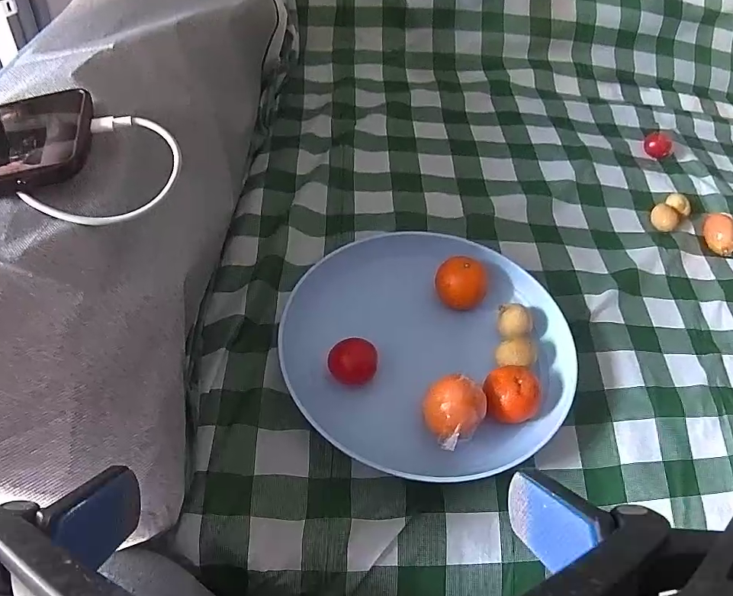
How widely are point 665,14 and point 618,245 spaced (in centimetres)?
38.6

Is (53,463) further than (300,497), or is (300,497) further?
(300,497)

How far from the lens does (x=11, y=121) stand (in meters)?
0.263

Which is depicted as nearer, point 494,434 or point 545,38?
point 494,434

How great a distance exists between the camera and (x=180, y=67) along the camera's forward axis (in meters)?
0.360

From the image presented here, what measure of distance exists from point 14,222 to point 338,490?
0.230 meters

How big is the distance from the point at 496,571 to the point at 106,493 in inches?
9.91

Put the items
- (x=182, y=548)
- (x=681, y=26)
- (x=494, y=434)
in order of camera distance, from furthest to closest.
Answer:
(x=681, y=26) > (x=494, y=434) > (x=182, y=548)

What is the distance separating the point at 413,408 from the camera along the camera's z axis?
1.148ft

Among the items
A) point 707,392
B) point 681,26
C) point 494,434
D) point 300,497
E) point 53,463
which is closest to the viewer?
point 53,463

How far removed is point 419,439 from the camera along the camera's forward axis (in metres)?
0.334

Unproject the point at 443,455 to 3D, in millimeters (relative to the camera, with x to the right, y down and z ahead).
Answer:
(47, 93, 327)

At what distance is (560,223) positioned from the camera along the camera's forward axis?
48.2 centimetres

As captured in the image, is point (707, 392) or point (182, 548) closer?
point (182, 548)

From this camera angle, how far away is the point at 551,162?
1.755 feet

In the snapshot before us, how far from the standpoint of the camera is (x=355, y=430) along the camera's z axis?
1.087ft

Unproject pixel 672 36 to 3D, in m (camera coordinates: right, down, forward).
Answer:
(0.407, -0.350, 0.614)

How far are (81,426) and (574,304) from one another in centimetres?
35.2

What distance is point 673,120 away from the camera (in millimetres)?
605

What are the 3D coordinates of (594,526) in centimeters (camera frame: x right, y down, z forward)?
(4.4, 4.2, 9.5)

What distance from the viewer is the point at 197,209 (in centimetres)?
34.2

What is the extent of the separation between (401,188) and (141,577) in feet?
1.231

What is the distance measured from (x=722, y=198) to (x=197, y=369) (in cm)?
53.9
